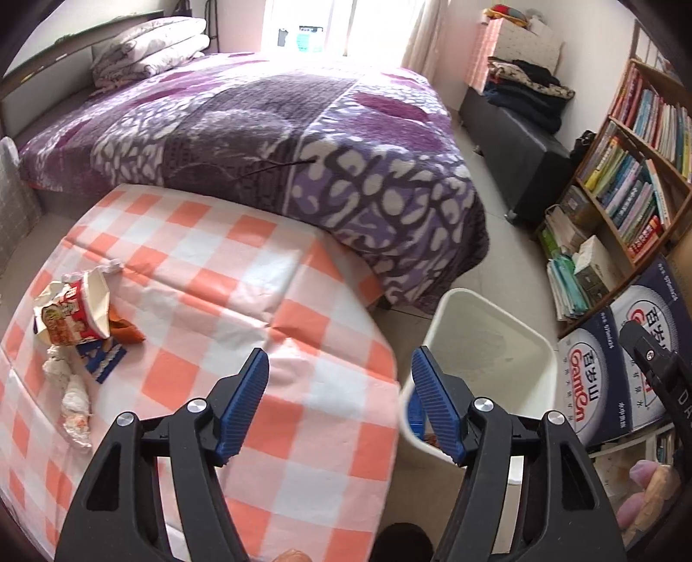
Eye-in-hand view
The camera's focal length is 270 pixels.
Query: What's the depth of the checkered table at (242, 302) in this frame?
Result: 0.272m from the camera.
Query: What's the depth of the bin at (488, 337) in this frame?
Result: 0.362m from the camera.
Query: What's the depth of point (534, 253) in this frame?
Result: 0.872m from the camera.
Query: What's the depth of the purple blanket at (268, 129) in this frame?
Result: 0.354m from the camera.
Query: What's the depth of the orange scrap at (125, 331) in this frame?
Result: 0.217m from the camera.
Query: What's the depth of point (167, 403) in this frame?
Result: 0.203m from the camera.
